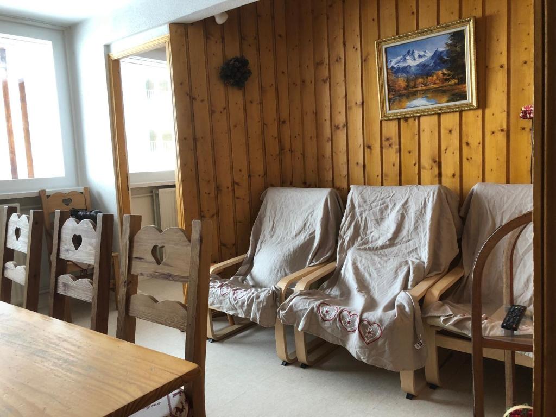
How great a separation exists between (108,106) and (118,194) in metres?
0.69

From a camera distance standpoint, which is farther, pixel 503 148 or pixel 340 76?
pixel 340 76

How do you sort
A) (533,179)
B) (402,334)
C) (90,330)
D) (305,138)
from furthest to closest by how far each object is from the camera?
(305,138) > (402,334) > (90,330) > (533,179)

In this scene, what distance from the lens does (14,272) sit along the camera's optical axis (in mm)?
1881

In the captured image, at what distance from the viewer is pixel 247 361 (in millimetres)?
2709

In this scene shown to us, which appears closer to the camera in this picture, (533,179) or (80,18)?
(533,179)

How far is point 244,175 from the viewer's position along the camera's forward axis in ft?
11.6

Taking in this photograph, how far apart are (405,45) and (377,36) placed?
24 centimetres

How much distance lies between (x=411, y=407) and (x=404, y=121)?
5.88 ft

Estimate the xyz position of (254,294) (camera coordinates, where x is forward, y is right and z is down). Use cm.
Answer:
(268, -13, 50)

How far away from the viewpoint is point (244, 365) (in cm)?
266

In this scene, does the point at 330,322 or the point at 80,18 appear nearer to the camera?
the point at 330,322

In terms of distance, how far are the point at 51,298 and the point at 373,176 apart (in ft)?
7.38

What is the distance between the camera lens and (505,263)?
5.09 ft

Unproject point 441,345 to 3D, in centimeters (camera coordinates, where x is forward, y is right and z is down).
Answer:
(224, 79, 67)

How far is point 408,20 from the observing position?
2.97 meters

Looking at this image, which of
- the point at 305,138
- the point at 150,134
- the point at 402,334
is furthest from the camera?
the point at 150,134

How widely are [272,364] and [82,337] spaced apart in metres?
1.62

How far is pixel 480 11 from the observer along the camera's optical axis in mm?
2682

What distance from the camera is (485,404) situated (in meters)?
2.12

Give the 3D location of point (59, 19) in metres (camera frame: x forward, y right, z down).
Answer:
(3.71, -1.76, -1.53)

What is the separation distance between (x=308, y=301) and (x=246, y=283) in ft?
2.50

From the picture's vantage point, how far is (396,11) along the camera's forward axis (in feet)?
9.90
